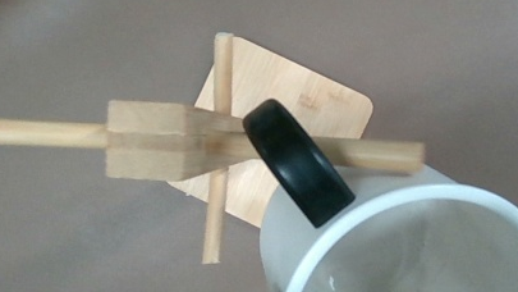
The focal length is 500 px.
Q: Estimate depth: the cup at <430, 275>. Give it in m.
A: 0.226 m
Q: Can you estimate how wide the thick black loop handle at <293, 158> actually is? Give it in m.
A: 0.016 m
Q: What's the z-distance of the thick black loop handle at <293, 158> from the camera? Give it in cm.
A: 15.3 cm
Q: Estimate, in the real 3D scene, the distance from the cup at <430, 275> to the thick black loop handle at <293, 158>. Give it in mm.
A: 109 mm
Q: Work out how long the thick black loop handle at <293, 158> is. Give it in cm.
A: 4.2 cm
